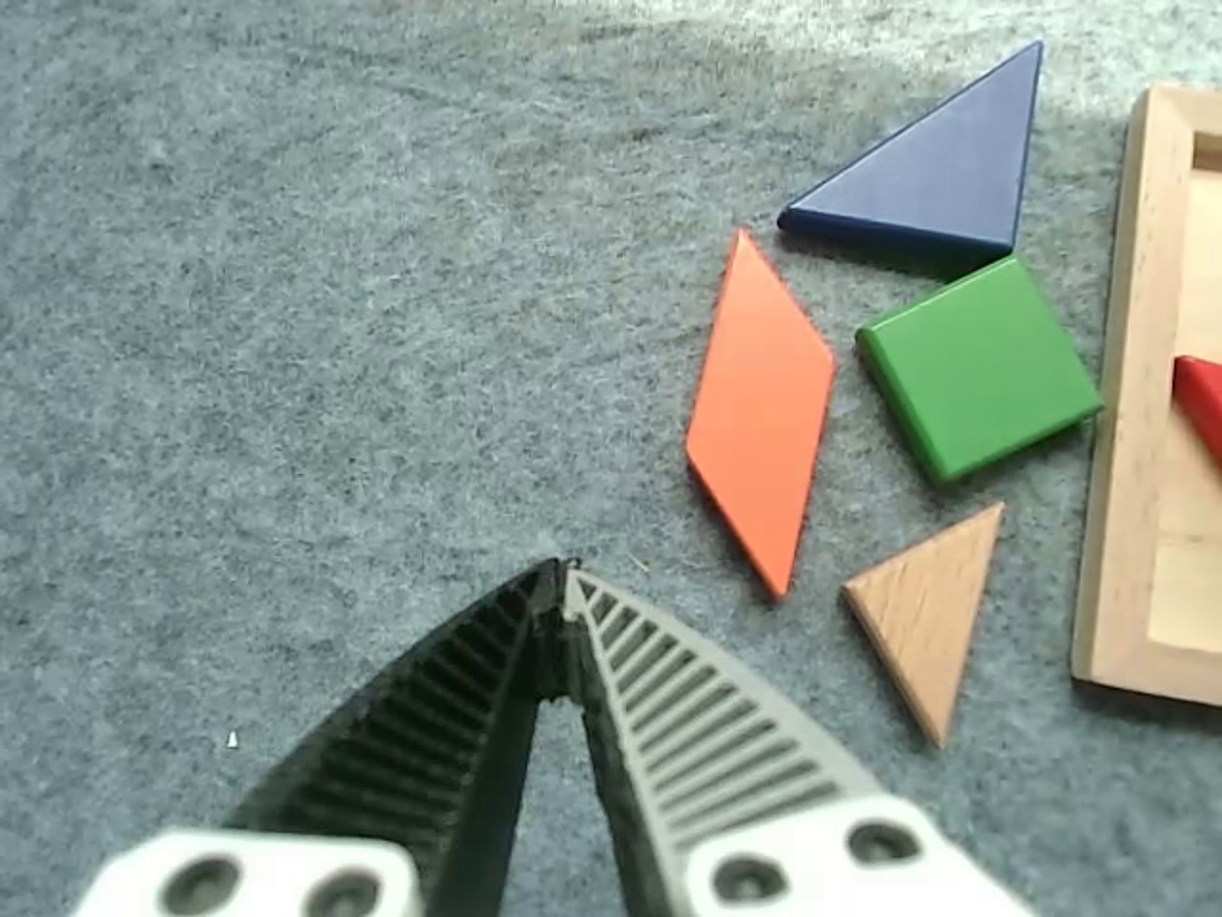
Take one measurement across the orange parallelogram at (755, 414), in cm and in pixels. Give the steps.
Physical size ≈ 2.6 cm
Opposite edges: (695, 401), (823, 429)
Size in the image = √((823 - 695)² + (429 - 401)²) = 131 px
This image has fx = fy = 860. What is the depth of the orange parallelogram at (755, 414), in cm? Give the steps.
Depth = focal length × physical size / size in the image = 860 × 2.6 / 131 = 17.1 cm
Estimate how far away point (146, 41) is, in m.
0.206
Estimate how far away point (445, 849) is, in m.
0.078
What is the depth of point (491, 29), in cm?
19.9
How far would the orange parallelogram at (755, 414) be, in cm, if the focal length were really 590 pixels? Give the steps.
Depth = focal length × physical size / size in the image = 590 × 2.6 / 131 = 11.7 cm
